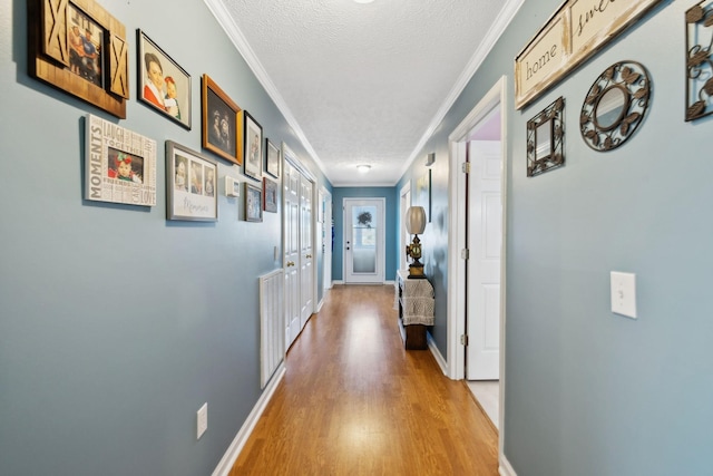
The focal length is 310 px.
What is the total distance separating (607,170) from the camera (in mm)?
910

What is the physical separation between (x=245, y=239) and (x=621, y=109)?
1.78 m

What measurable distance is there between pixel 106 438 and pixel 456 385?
91.9 inches

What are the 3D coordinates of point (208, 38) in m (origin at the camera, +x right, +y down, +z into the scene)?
(-0.70, -0.95, 1.45)

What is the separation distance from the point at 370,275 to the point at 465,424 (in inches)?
207

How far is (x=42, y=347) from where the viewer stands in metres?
0.68

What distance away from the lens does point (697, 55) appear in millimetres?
653

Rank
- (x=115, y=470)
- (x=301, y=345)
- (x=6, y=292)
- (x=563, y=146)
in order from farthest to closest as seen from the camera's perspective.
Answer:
(x=301, y=345) → (x=563, y=146) → (x=115, y=470) → (x=6, y=292)

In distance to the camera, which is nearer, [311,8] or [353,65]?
[311,8]

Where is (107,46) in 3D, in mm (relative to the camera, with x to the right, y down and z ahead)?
(-680, -523, 833)

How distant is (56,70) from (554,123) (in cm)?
151

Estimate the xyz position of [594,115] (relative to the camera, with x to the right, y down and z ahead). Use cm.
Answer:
(75, -39, 96)

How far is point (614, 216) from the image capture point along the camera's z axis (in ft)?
2.89

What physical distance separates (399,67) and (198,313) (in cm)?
191

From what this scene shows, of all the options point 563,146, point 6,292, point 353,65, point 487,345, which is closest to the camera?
point 6,292

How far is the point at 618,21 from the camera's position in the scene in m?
0.84

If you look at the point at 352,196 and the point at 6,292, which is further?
the point at 352,196

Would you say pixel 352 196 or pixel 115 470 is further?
pixel 352 196

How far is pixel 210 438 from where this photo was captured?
1.43 metres

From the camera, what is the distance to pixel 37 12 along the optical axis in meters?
0.65

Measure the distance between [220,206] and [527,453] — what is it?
1832mm

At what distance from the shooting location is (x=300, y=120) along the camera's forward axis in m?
3.08

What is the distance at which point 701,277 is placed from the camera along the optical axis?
65 cm
